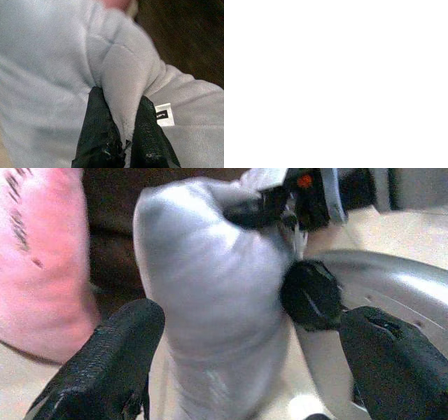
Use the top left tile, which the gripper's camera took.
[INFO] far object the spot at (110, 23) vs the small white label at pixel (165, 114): The small white label at pixel (165, 114)
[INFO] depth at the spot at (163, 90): 12.0 centimetres
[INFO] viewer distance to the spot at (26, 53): 9.5 centimetres
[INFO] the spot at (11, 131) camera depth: 11.3 centimetres
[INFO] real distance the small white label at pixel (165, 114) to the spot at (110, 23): 6.9 centimetres
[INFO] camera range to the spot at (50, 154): 10.8 centimetres
